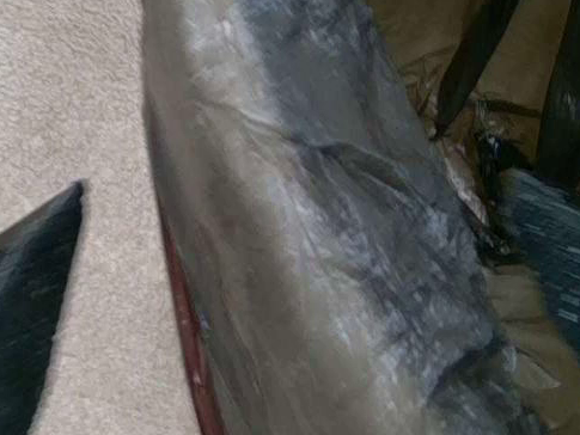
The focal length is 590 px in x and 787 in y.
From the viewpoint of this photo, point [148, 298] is 0.328 m away.
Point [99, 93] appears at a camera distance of 0.356 m.
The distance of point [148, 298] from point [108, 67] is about 0.117 m.
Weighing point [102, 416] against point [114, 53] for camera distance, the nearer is point [102, 416].
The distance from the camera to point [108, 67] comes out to 0.363 m.
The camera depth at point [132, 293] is 0.326 m.
